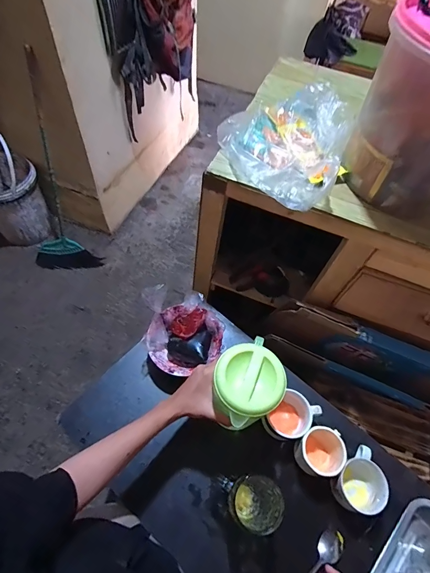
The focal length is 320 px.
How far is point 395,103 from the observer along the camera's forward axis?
466 mm

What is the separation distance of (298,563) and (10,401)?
3.882 feet

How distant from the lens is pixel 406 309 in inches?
25.34

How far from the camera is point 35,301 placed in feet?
4.93

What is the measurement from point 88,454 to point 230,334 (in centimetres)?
38.2

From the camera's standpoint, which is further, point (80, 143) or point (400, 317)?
point (80, 143)

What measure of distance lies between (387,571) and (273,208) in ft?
2.13

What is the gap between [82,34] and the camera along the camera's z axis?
3.897 feet

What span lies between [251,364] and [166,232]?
1.41 metres

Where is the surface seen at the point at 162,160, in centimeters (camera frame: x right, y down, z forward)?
(-32.3, -78.0, 197.6)

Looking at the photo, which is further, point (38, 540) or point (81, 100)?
point (81, 100)

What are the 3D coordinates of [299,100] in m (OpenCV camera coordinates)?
(0.172, -0.378, 0.648)

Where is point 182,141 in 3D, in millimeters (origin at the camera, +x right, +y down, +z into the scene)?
(-220, -977, 2143)

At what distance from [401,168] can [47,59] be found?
4.248 ft

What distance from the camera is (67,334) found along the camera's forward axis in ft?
4.57

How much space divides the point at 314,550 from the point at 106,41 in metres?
1.71

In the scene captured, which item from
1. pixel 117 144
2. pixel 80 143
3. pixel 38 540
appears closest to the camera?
pixel 38 540

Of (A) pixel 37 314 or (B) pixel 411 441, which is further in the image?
(A) pixel 37 314

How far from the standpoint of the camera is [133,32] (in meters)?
1.30

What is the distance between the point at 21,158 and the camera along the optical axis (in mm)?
1533

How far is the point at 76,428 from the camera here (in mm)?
612

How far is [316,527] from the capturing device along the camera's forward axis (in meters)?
0.55

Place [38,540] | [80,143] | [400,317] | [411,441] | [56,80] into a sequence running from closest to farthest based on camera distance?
[38,540] < [400,317] < [411,441] < [56,80] < [80,143]
